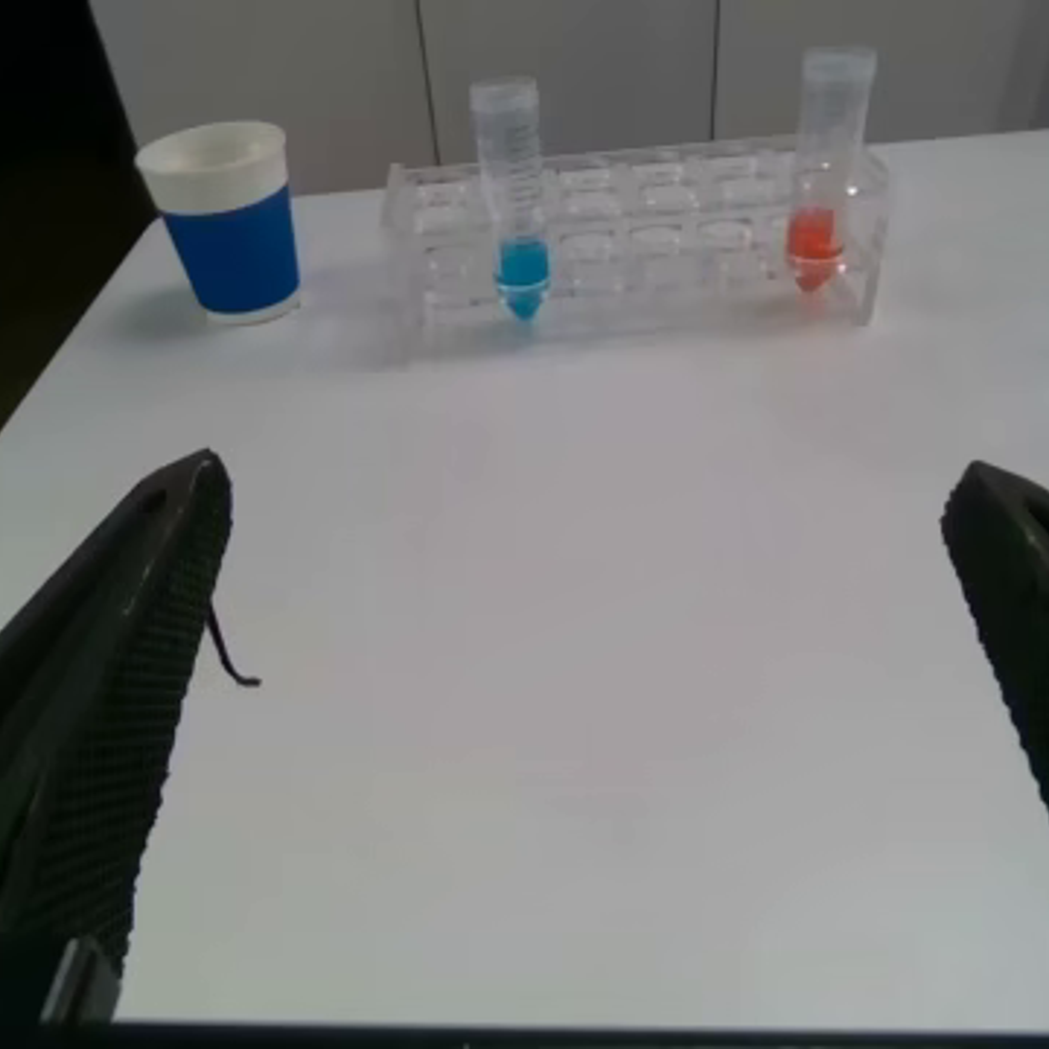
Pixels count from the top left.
Q1. Would taping a card over the left half of the image leave the blue-and-white paper cup mostly uncovered?
A1. no

Q2. After releasing the blue-and-white paper cup, which way in the camera image should the wrist move to get to the blue-pigment tube, left or right?
A2. right

